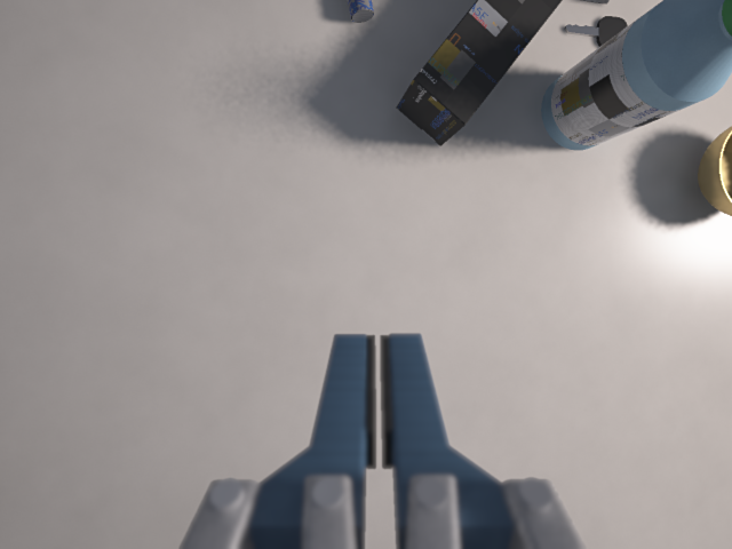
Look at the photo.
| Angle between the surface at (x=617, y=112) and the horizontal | 90° |
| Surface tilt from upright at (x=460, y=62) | 90° |
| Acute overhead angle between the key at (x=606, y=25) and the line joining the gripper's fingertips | 2° |
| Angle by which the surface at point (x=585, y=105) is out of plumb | 0° |
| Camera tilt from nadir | 9° |
